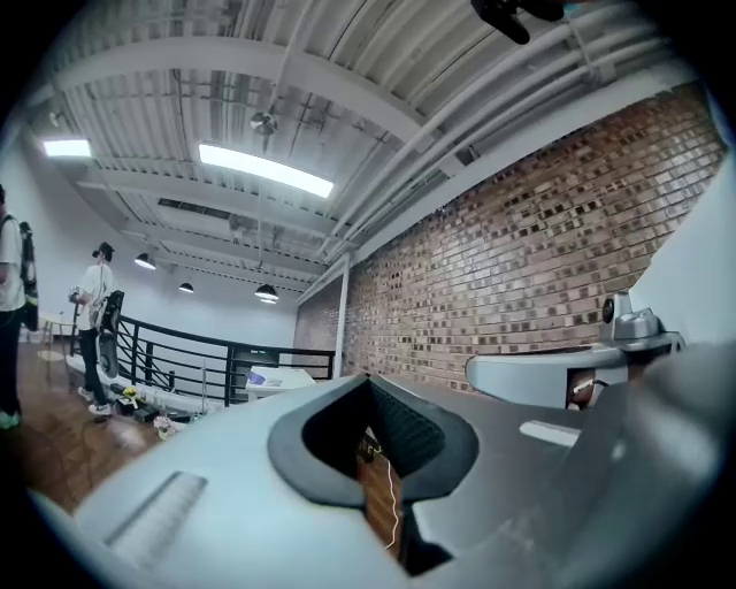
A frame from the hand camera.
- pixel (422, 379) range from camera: 128 centimeters.
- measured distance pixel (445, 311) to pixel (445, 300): 8 centimeters.
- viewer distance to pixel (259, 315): 548 centimeters.
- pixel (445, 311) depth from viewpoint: 124 centimeters.
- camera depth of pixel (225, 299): 499 centimeters.
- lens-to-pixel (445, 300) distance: 126 centimeters.
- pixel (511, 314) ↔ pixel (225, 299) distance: 705 centimeters.
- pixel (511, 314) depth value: 83 centimeters.
